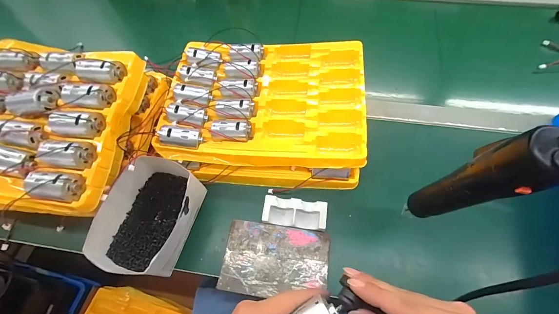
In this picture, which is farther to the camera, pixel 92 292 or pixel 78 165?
pixel 92 292

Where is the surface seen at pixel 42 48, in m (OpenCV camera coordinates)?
(-0.405, -0.186, 0.468)

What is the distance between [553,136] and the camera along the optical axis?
17.0 centimetres

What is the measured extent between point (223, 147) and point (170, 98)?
5.24 inches

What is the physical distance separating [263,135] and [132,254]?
0.26 meters

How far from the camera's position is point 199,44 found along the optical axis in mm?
514

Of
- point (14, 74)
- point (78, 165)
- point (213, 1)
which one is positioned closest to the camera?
point (78, 165)

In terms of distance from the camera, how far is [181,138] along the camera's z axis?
42.1cm

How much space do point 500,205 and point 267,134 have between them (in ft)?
1.22

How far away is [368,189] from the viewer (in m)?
0.51

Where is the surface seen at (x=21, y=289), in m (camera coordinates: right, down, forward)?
(-0.571, 0.293, 0.606)

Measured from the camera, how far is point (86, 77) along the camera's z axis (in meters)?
0.40

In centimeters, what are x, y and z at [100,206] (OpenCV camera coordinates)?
(-23.9, 6.7, 36.6)

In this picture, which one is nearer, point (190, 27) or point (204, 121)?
point (204, 121)

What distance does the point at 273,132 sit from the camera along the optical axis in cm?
43.8

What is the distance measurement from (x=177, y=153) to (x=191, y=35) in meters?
0.53

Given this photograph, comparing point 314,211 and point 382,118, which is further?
point 382,118

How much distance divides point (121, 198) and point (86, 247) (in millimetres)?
75

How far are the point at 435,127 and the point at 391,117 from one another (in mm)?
72

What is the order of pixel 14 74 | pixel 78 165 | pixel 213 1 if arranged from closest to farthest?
1. pixel 78 165
2. pixel 14 74
3. pixel 213 1

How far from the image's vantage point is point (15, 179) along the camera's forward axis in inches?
14.13

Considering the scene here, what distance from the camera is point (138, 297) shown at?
80.3 centimetres

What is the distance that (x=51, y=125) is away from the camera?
0.36 meters
